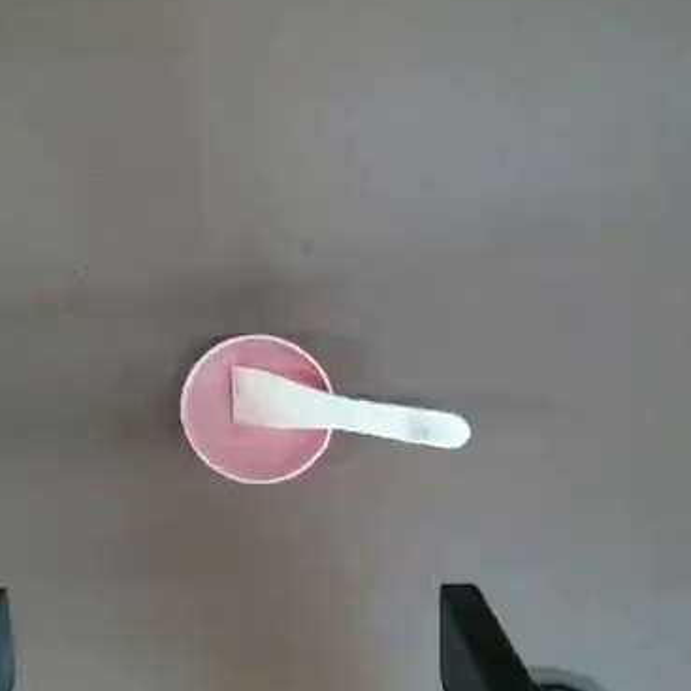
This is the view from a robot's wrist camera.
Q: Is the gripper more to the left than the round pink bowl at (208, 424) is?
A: no
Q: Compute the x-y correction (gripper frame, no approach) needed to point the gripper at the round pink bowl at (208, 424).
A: 4.4 centimetres to the left, then 6.6 centimetres down
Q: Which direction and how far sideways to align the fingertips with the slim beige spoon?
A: 6.9 centimetres to the right
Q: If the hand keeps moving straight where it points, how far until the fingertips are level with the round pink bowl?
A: ~42.7 centimetres
